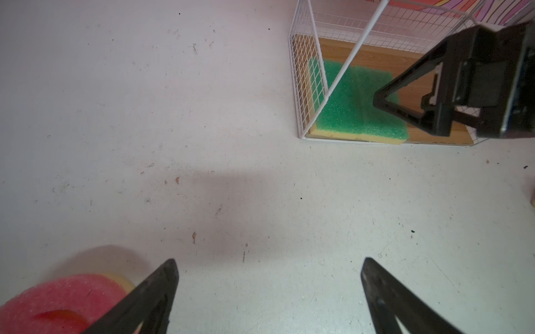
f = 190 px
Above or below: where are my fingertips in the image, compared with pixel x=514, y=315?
Above

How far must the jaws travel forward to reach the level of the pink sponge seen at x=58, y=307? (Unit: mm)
14 mm

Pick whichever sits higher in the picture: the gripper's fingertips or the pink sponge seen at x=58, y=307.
The gripper's fingertips

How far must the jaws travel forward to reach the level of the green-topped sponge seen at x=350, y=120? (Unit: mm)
186 mm

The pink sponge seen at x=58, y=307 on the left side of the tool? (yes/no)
Yes

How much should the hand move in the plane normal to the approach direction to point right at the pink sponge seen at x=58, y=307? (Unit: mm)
151 mm to the left / 59 mm down

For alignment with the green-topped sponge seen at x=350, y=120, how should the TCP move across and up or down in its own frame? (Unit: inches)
4.3 in to the right / 1.0 in up

